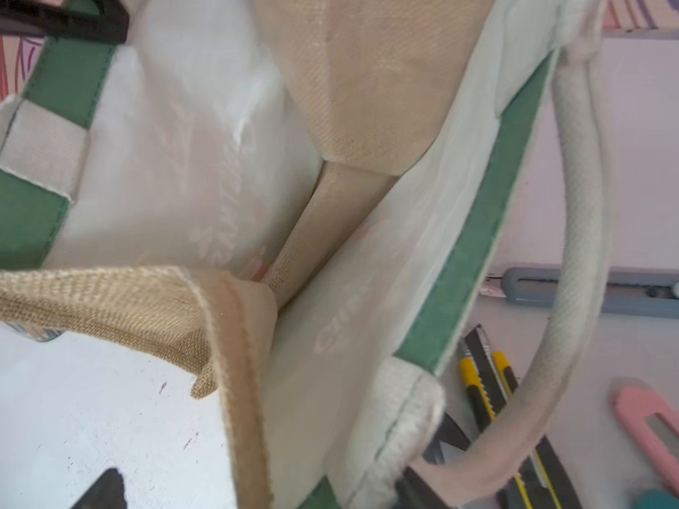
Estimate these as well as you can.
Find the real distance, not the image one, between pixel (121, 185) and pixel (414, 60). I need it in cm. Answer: roughly 16.0 cm
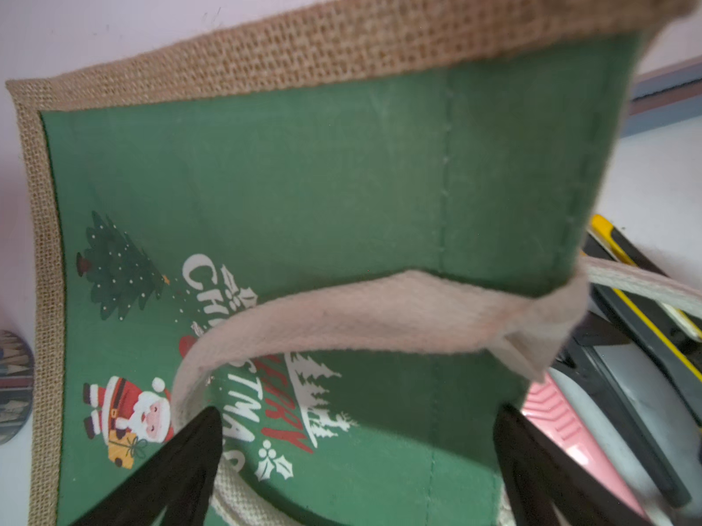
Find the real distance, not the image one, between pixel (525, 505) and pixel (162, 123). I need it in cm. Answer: roughly 16.0 cm
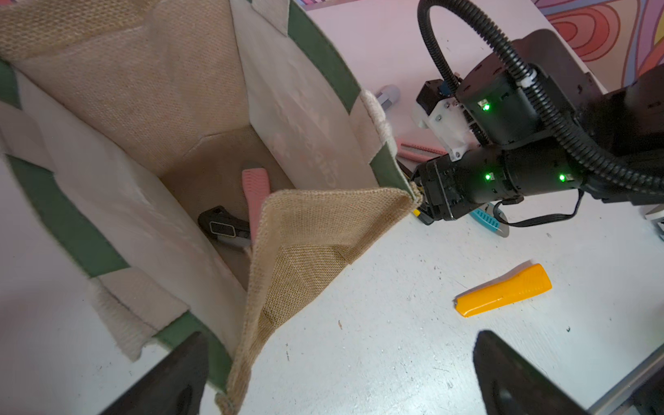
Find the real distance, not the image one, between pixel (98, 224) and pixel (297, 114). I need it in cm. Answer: roughly 18.1 cm
